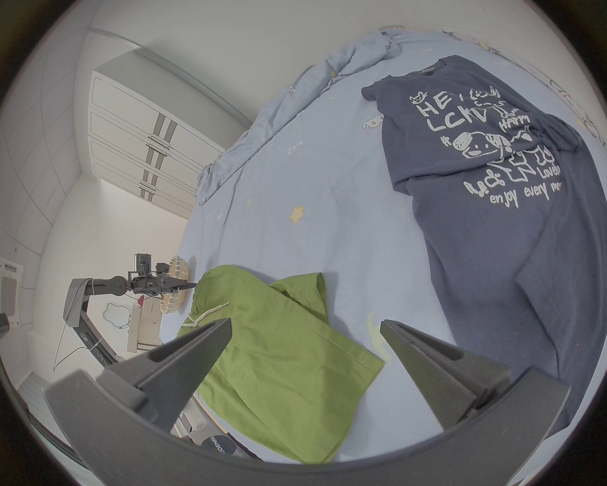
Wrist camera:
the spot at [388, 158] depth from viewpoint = 20.5 cm.
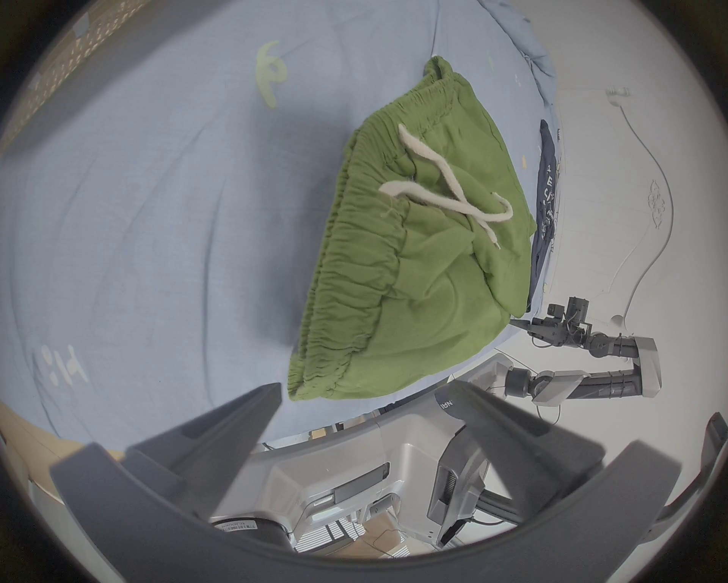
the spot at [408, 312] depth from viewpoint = 10.6 cm.
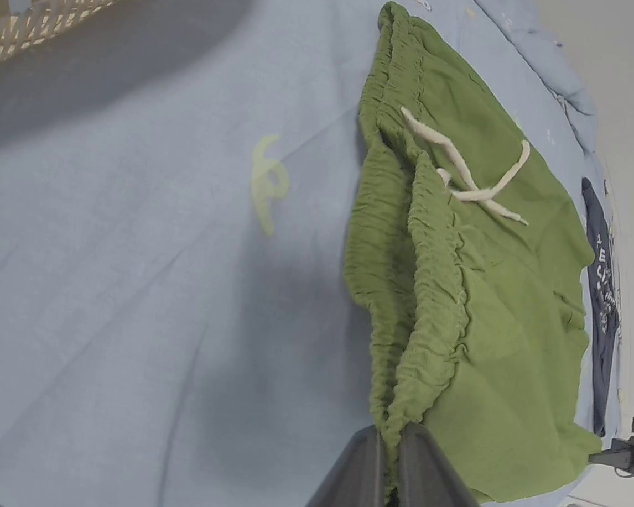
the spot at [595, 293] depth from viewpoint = 42.1 cm.
